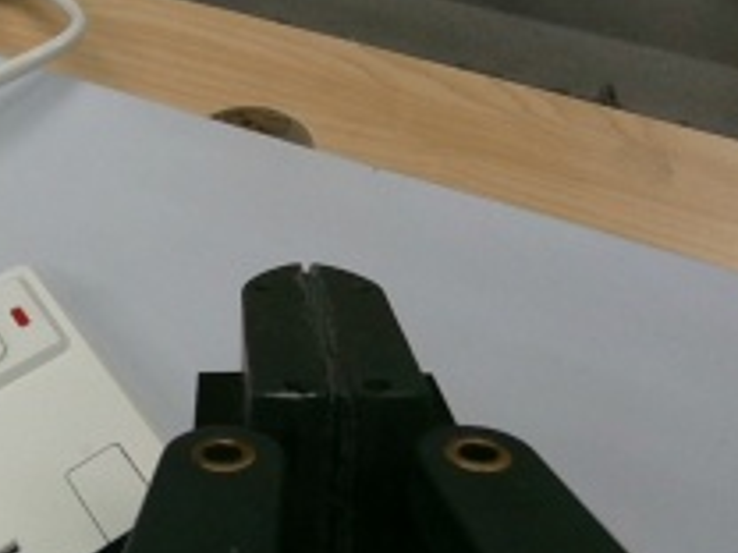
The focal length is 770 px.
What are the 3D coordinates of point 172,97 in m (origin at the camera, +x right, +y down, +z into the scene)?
(-0.083, -0.076, 0.316)

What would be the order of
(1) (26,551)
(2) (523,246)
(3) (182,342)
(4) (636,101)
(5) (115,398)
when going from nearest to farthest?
(1) (26,551)
(5) (115,398)
(3) (182,342)
(2) (523,246)
(4) (636,101)

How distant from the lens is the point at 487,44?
1.468m

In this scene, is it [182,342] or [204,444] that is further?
[182,342]

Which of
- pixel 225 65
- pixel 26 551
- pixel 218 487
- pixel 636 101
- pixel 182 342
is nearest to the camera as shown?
pixel 218 487

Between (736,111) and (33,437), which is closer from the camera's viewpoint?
(33,437)

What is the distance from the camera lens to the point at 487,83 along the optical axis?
350 mm

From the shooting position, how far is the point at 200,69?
1.083 ft

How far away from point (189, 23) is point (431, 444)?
0.319 meters

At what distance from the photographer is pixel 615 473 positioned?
8.37 inches

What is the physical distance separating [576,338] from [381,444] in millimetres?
170

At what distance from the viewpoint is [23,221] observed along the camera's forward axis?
23.4 centimetres

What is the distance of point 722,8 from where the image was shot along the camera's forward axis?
5.385ft

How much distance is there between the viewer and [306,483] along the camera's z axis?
7.9cm

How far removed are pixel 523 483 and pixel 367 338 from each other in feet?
0.086

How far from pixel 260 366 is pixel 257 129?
0.242m

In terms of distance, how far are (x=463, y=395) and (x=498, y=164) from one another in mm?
126

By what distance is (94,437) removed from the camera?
6.58 inches

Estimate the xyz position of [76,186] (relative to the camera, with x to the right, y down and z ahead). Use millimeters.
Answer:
(-98, -31, 247)

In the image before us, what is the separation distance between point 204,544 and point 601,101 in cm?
143.7

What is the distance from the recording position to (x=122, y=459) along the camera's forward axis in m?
0.165

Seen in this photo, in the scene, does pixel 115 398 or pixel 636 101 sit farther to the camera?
pixel 636 101

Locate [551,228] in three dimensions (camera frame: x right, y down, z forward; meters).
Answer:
(0.058, -0.016, 0.266)
